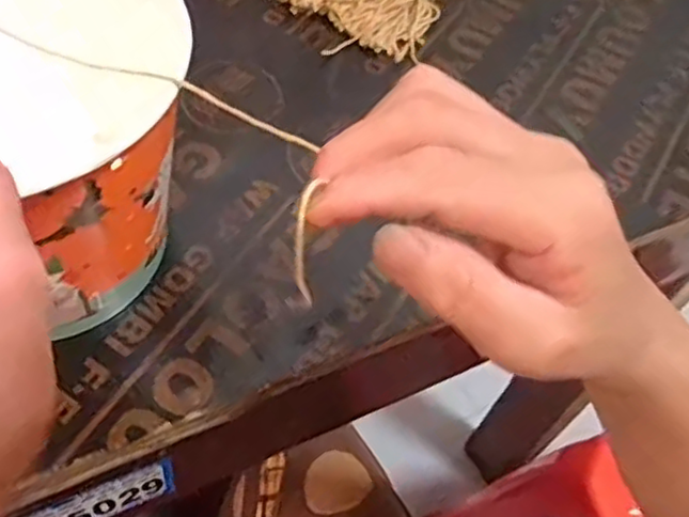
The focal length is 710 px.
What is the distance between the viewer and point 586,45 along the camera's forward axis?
0.498m

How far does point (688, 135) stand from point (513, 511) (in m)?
0.765

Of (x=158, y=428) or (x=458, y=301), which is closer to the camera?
(x=458, y=301)

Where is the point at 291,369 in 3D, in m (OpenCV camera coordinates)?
(-0.027, 0.053, 0.350)

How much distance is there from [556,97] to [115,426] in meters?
0.334

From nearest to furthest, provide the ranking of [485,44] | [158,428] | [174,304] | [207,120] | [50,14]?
[50,14], [158,428], [174,304], [207,120], [485,44]

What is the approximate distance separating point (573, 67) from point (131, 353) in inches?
13.44

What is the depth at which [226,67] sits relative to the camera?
44.7cm

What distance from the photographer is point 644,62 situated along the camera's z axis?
49.7cm

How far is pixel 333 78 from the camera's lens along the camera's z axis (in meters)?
0.462

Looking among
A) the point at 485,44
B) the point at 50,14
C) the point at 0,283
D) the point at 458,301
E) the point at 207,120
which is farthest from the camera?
the point at 485,44

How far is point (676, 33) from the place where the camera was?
51.3cm

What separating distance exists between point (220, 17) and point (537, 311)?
344 millimetres

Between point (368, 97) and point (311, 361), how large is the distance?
0.192m

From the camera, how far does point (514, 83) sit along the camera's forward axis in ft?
1.547

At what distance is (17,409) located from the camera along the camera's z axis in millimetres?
167

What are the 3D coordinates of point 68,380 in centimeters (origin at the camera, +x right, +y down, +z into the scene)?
(-13.2, 5.8, 33.2)

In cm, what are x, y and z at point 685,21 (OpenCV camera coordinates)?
(23.8, -16.8, 52.0)

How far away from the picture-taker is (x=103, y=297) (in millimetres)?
328

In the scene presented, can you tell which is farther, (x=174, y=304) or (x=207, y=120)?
(x=207, y=120)

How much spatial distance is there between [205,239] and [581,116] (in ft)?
0.828

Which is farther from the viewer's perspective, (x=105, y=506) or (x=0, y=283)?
(x=105, y=506)

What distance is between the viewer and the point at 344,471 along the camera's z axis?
60.4 centimetres
